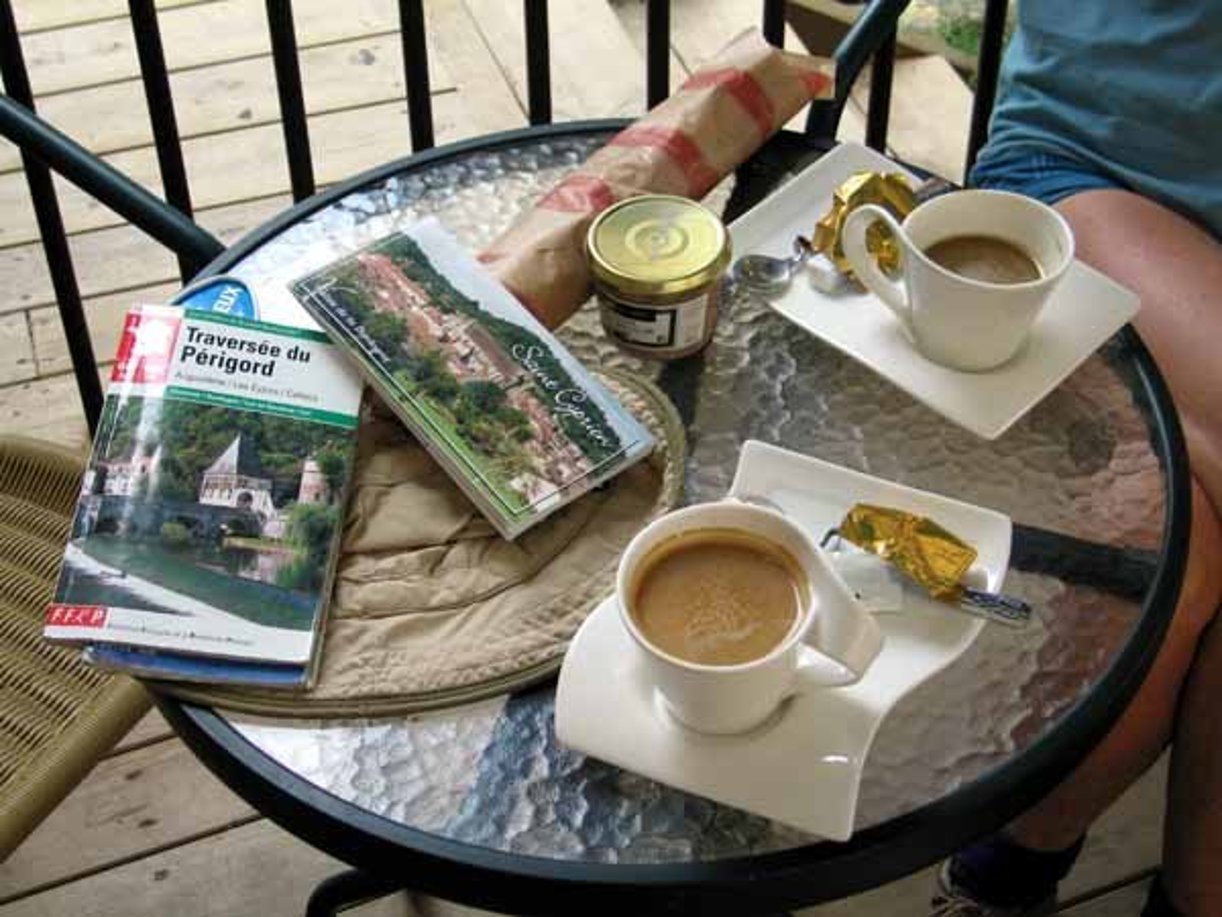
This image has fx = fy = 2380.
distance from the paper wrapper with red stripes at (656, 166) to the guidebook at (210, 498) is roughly 0.34 meters
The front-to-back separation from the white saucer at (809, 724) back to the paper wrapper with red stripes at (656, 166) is 0.24 meters.
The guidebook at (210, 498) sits 1.22 meters from the camera.
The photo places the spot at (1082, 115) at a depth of 1.56 meters.
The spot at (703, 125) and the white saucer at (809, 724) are 0.42 meters apart.
